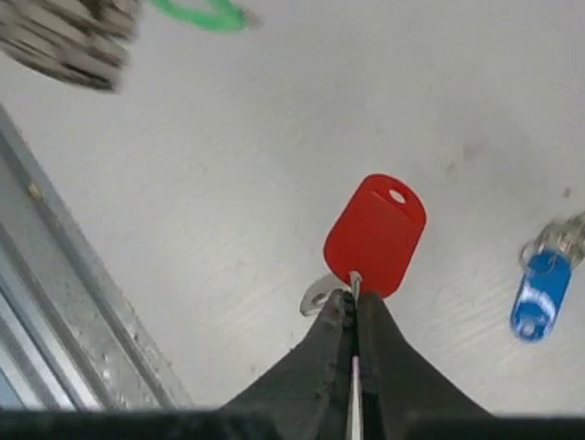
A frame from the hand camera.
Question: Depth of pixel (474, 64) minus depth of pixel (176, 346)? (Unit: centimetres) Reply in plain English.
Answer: That's about -4.6 cm.

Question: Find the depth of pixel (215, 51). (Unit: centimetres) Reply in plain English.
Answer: It's about 33.4 cm away.

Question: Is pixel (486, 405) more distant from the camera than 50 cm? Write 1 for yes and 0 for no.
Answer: 0

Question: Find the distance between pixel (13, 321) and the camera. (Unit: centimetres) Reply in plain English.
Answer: The camera is 37.1 cm from pixel (13, 321).

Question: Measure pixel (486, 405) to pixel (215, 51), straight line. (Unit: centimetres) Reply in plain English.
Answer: About 23.6 cm, straight-line.

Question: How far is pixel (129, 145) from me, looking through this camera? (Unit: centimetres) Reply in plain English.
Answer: I'd estimate 34.8 cm.

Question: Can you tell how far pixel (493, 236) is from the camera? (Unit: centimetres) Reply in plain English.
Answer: About 31.1 cm from the camera.

